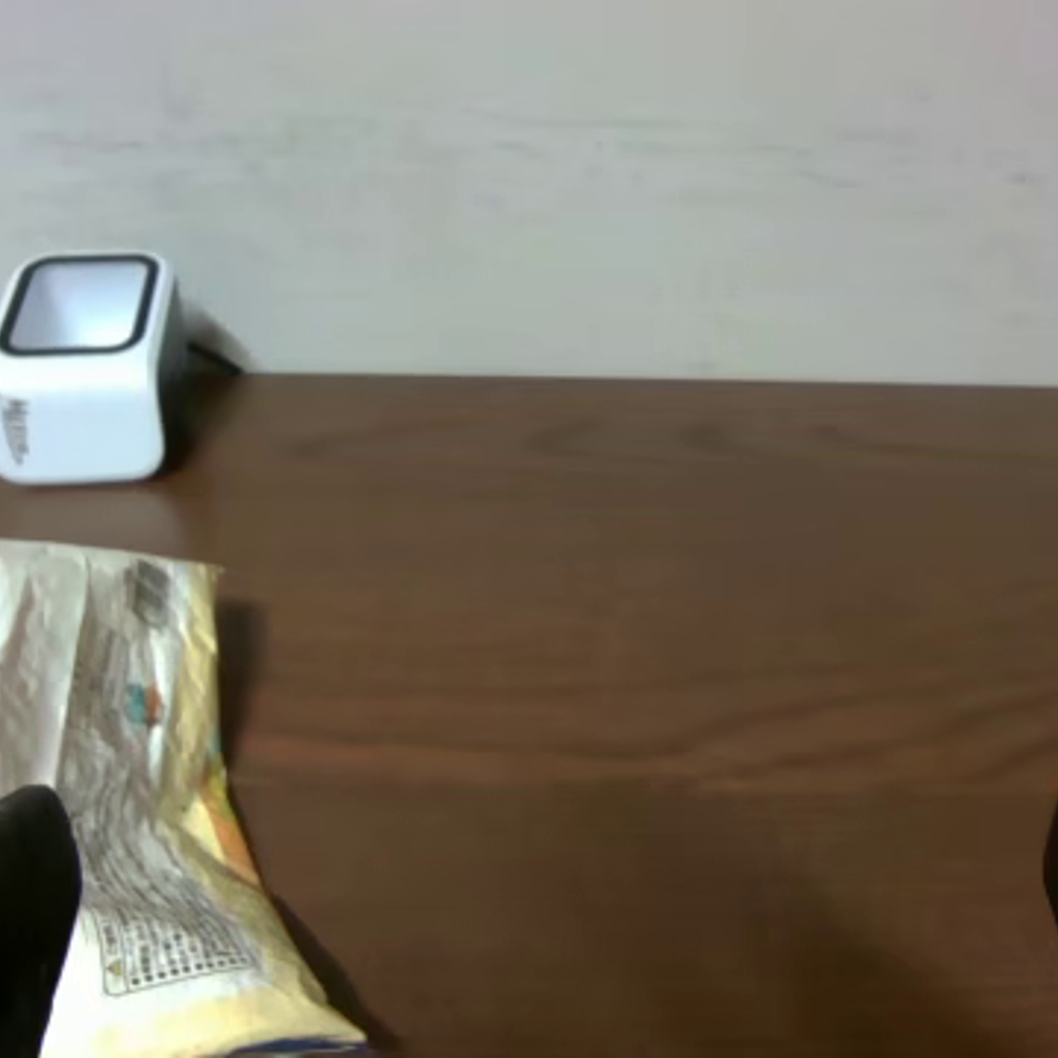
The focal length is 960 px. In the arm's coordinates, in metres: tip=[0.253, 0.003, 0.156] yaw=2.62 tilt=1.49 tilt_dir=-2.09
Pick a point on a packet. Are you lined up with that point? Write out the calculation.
Packet: pixel (36, 642)
Where the gripper would land if lowered straight down: below the image
Error right in the image ~ -0.143 m
Error up in the image ~ 0.146 m
Image right, in the arm's axes = (cos(yaw), sin(yaw)) = (cos(2.62), sin(2.62)) = (-0.867, 0.498)
Image up, in the arm's axes = (-sin(yaw), cos(yaw)) = (-0.498, -0.867)
Move = error right * image right + error up * image up = -0.143 * (-0.867, 0.498) + 0.146 * (-0.498, -0.867) = (0.051, -0.198) m
New position = tip + move = (0.253, 0.003) + (0.051, -0.198) = (0.304, -0.195) m
Length of the move = sqrt(0.051**2 + (-0.198)**2) = 0.204 m
Lined up (within 0.02 m)? 0.204 >= 0.02, so no
